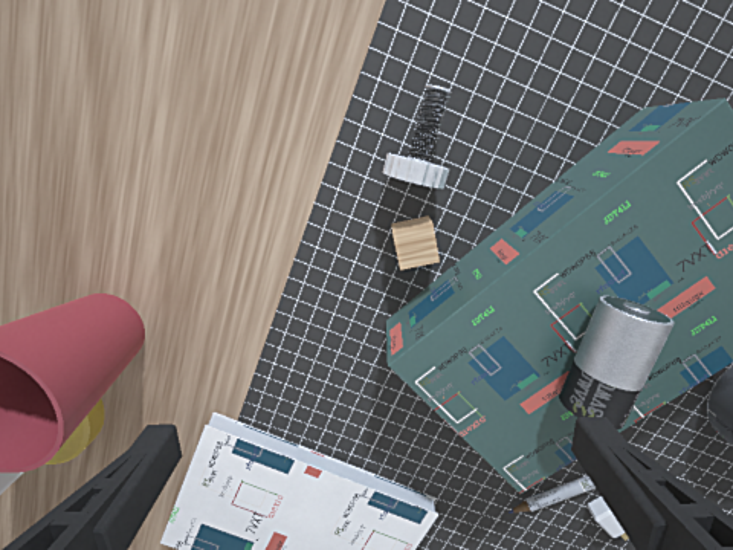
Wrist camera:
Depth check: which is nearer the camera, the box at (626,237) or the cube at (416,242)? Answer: Comparing how far the box at (626,237) and the cube at (416,242) are from the camera, the nearer is the box.
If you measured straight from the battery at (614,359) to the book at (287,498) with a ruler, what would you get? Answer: distance from the battery at (614,359) to the book at (287,498) is roughly 0.269 m
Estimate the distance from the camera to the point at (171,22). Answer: The depth of the point at (171,22) is 0.243 m.
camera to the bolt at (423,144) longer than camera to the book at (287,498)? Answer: No.
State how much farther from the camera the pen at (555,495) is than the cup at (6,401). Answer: Along the viewing axis, the pen at (555,495) lies beyond the cup at (6,401) by 0.080 m.
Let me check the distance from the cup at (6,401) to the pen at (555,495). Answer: In the real scene, the cup at (6,401) and the pen at (555,495) are separated by 0.401 m, point to point.
